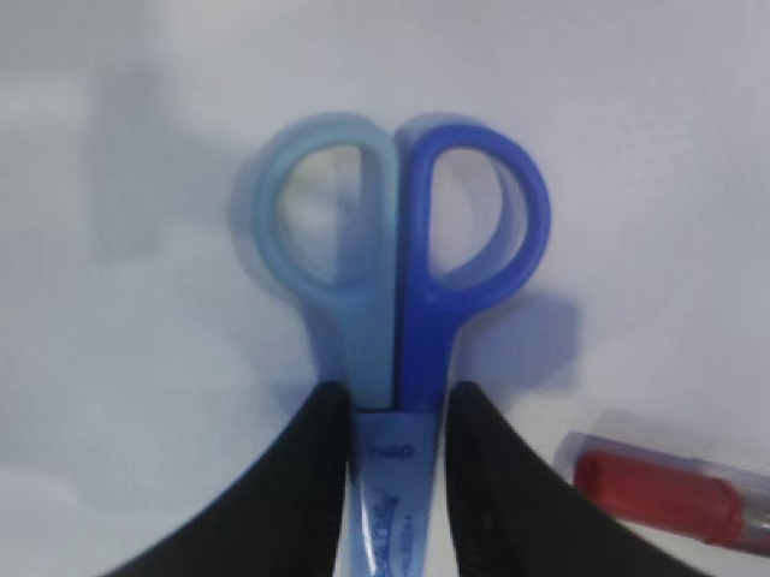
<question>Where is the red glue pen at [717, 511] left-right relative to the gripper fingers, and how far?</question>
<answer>Right by 66 mm.</answer>
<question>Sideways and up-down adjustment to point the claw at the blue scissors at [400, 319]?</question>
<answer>Right by 0 mm, up by 24 mm.</answer>
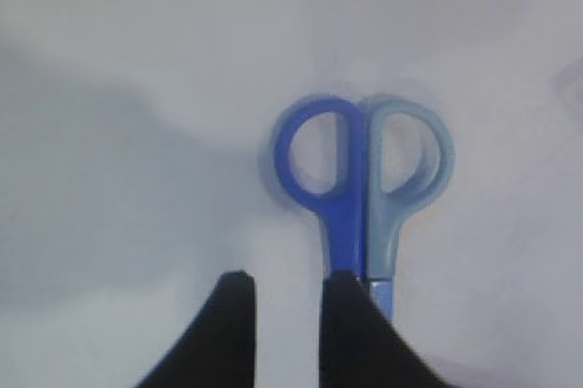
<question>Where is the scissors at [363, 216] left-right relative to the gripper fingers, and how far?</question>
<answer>Right by 23 mm.</answer>
